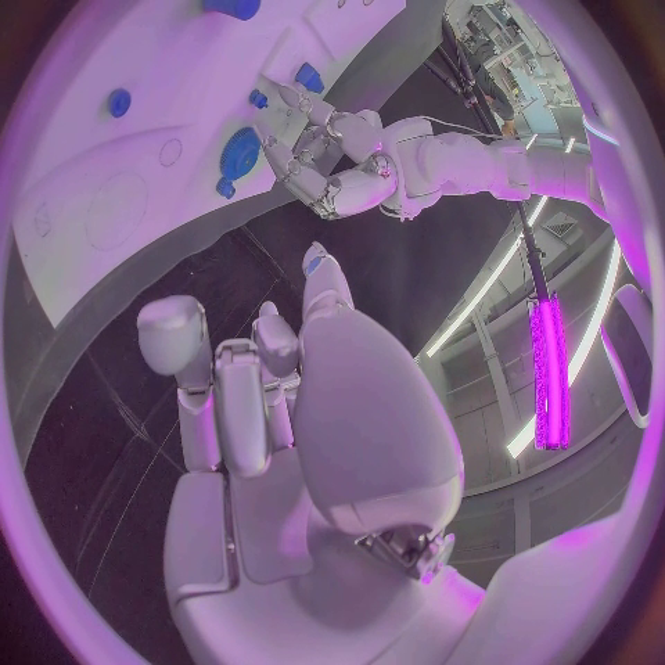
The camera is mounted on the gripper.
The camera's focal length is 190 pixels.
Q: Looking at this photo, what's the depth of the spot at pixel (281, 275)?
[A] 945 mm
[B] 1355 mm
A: [A]
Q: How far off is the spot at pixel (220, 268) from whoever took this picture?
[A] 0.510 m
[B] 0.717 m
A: [B]
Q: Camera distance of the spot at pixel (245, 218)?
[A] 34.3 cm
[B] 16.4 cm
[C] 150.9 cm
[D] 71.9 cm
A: [A]
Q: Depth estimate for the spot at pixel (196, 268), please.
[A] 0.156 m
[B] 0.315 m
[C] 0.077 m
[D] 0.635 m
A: [D]
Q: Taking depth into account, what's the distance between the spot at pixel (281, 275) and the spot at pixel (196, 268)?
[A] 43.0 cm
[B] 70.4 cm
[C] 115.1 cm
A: [A]
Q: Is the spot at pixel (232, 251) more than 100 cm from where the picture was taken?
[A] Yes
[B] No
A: [B]
